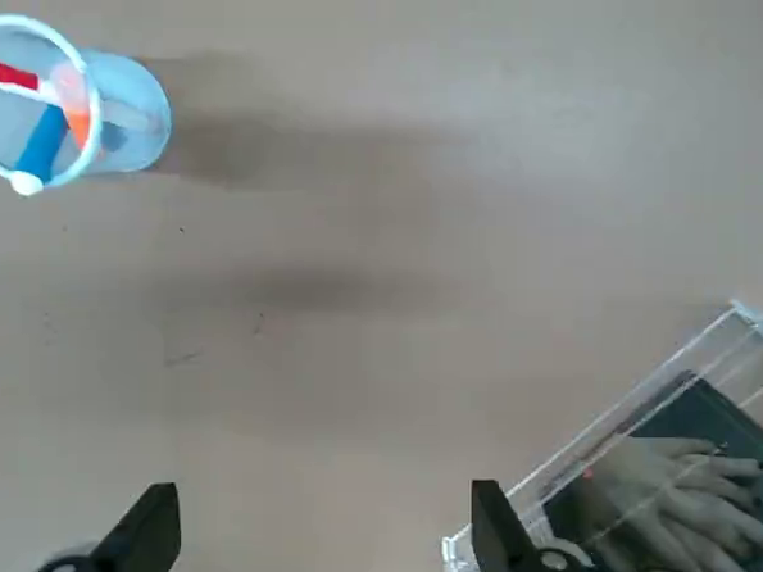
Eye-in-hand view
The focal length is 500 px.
Expressed in the hand's own frame, the displacement to the pen cup at (x=60, y=117) is 18.0 centimetres left, 15.8 centimetres up and 17.5 centimetres forward.
The distance from the fingertips to the book at (x=671, y=487) is 29.6 centimetres.
The gripper's remaining advance to be level with the long three-layer storage rack at (x=613, y=437) is 24.0 centimetres.
